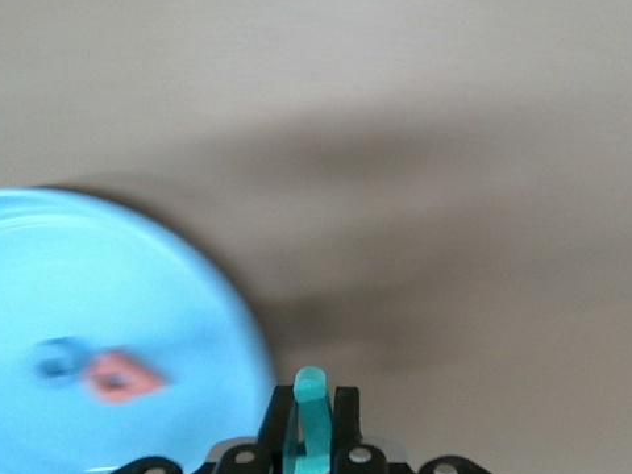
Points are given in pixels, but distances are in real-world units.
The spot at pixel (453, 375) lies at a distance from the spot at pixel (574, 398) of about 6.6 centimetres.
The spot at pixel (528, 267) sits 24.2 centimetres from the camera.
The distance between the lens and the spot at pixel (237, 217) is 24.0 centimetres.
The spot at pixel (241, 158) appears at a camera distance of 23.3 centimetres.
The camera is separated from the spot at pixel (574, 398) by 26.0 centimetres.
